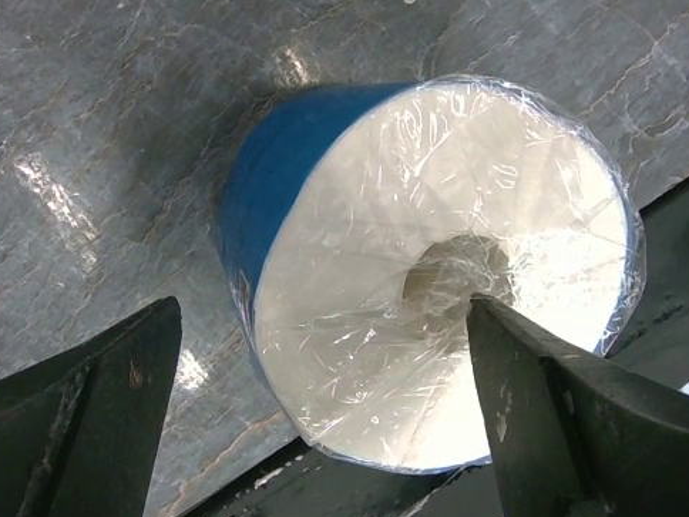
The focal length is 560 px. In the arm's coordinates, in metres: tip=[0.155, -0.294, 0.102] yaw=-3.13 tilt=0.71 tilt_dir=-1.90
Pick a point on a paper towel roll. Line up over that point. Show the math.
Paper towel roll: at (380, 204)
Going straight down, the gripper lands at: (323, 310)
Error right in the image ~ 0.012 m
Error up in the image ~ 0.030 m
Image right, in the arm's axes = (cos(yaw), sin(yaw)) = (cos(-3.13), sin(-3.13)) = (-1.000, -0.012)
Image up, in the arm's axes = (-sin(yaw), cos(yaw)) = (0.012, -1.000)
Move = error right * image right + error up * image up = 0.012 * (-1.000, -0.012) + 0.030 * (0.012, -1.000) = (-0.012, -0.030) m
New position = tip + move = (0.155, -0.294) + (-0.012, -0.030) = (0.143, -0.324) m
Distance to move = sqrt((-0.012)**2 + (-0.030)**2) = 0.032 m
Lined up before moving (within 0.02 m)? 0.032 >= 0.02, so no
